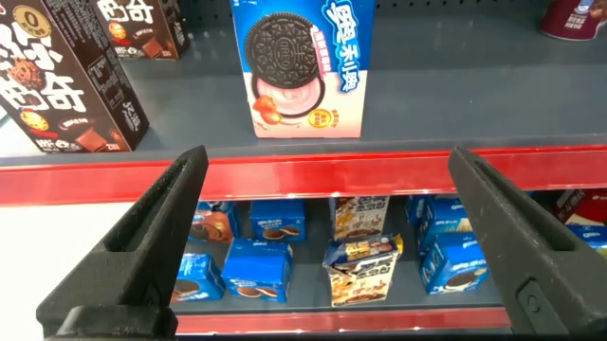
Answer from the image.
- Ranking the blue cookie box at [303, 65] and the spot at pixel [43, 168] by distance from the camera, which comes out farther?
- The spot at pixel [43, 168] is the farther one.
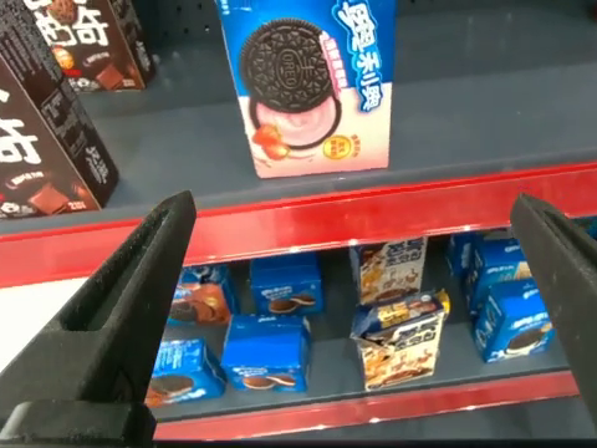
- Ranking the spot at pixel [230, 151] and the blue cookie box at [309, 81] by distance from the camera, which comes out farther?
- The spot at pixel [230, 151] is the farther one.
